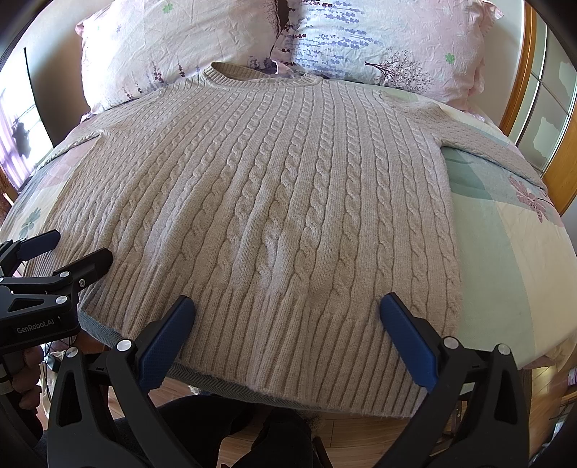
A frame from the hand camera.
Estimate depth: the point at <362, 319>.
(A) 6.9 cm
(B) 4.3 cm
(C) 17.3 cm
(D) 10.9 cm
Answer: (D)
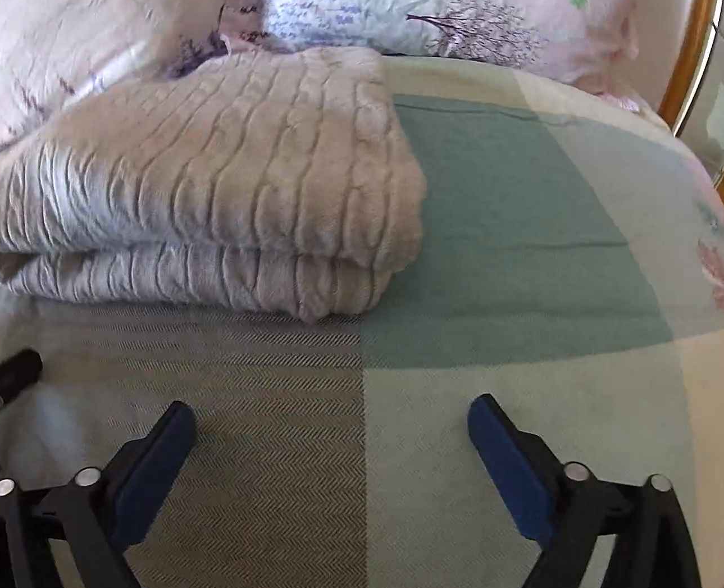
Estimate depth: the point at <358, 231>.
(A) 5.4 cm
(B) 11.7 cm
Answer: (B)
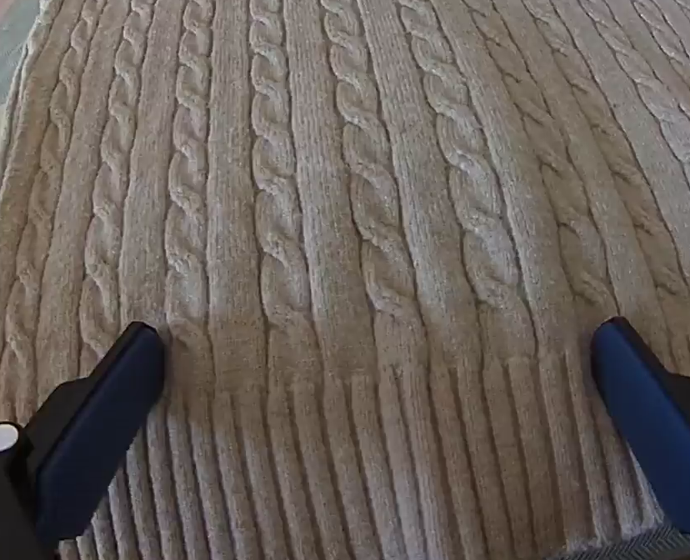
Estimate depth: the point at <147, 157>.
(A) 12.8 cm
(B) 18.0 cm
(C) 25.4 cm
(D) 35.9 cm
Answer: (A)
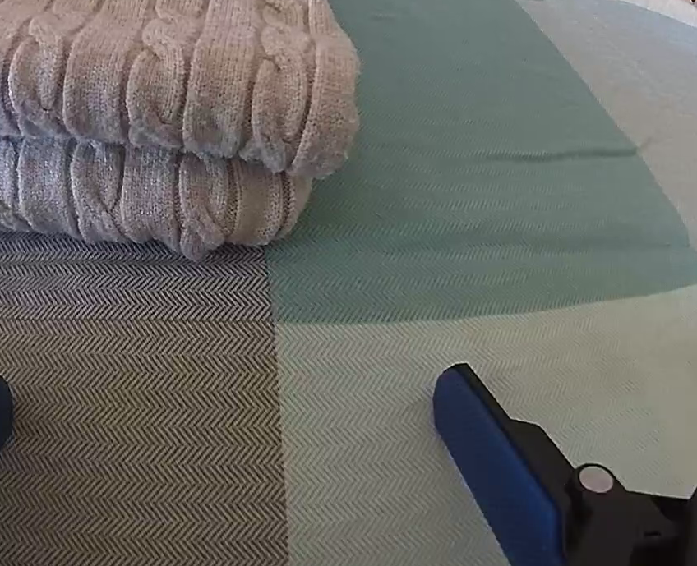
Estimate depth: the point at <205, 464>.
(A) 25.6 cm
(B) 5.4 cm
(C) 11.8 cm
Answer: (C)
